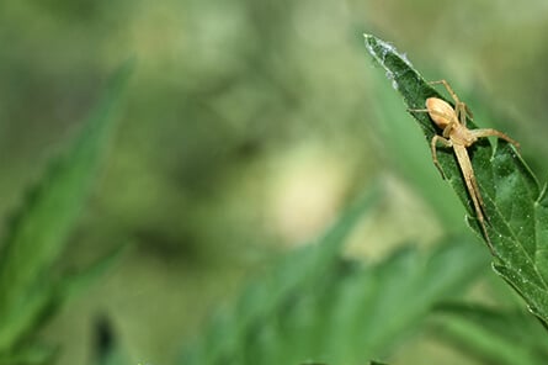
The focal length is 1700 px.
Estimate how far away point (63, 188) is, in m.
0.310
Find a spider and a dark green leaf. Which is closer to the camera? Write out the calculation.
Spider: at (459, 144), depth ≈ 24.8 cm
Dark green leaf: at (44, 223), depth ≈ 30.9 cm
Comparison: 24.8 < 30.9
Closer to the camera: spider
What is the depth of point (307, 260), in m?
0.313
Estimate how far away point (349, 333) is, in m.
0.300
